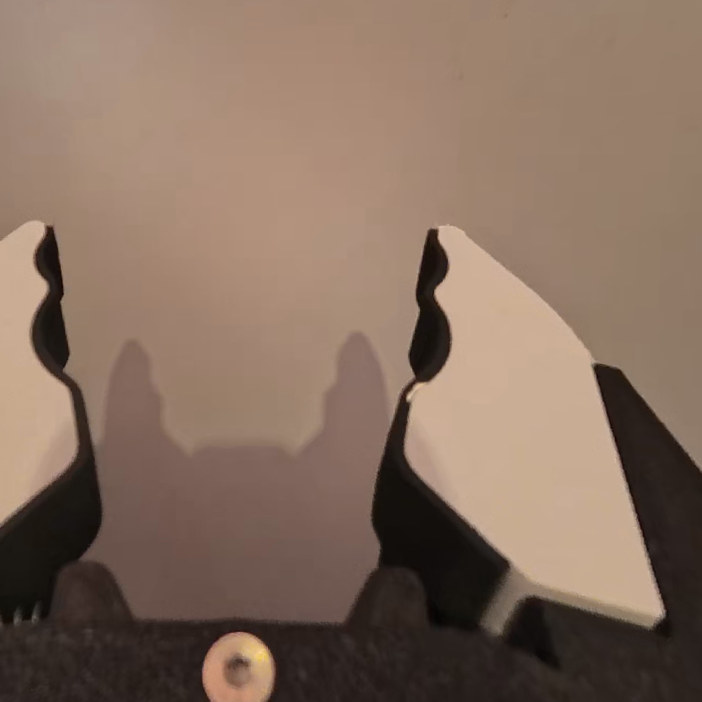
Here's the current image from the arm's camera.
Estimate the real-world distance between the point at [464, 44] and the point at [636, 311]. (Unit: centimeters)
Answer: Roughly 14.8 cm in a straight line.
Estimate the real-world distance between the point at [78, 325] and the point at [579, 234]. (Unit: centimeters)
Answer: Roughly 22.2 cm in a straight line.
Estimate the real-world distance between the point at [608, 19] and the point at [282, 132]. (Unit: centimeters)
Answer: Roughly 16.2 cm in a straight line.
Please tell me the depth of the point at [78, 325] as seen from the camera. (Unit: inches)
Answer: That's 10.1 in.
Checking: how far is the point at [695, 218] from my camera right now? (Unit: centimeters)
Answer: It's roughly 26.2 cm from the lens.
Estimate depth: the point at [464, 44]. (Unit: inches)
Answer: The point at [464, 44] sits about 11.3 in away.
